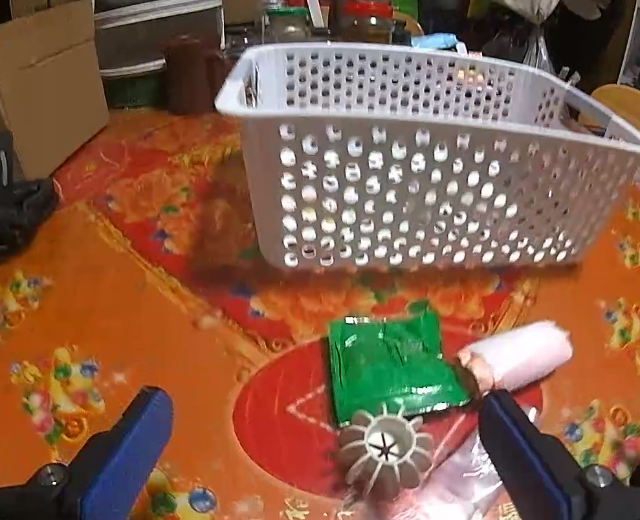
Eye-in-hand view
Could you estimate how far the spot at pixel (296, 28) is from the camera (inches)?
19.6 inches
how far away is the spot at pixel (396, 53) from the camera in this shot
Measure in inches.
13.7 inches
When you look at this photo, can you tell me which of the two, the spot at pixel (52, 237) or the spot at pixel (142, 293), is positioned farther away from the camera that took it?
the spot at pixel (52, 237)
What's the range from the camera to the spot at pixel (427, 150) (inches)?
7.9 inches
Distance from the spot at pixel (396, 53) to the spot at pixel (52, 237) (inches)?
14.7 inches
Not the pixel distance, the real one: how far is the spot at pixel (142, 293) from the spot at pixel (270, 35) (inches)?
16.6 inches
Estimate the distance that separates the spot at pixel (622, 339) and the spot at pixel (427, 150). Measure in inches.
8.4 inches
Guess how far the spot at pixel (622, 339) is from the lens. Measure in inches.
9.2 inches
